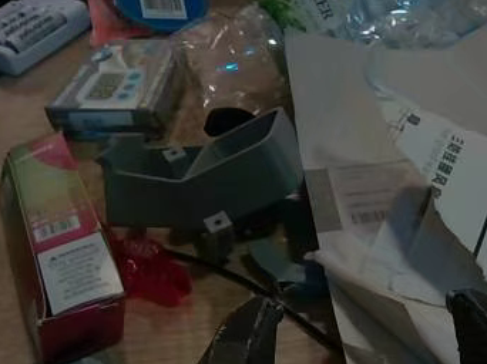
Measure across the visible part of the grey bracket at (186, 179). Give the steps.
Actual size ≈ 9.3 cm
Opposite edges: (104, 195), (299, 159)
Apparent size = √((299 - 104)² + (195 - 159)²) = 198 px
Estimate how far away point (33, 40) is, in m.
0.409
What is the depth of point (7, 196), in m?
0.289
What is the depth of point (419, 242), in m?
0.222
